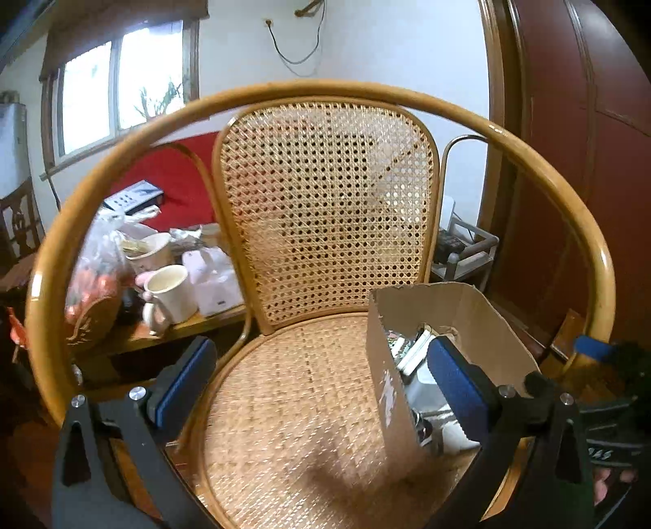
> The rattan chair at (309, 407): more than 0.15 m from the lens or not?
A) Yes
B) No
A
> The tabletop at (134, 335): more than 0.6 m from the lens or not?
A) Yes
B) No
B
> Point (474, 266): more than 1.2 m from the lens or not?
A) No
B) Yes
A
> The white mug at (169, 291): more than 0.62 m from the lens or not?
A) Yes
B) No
B
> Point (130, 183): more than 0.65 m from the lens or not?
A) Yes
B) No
A
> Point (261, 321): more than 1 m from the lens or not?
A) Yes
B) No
B
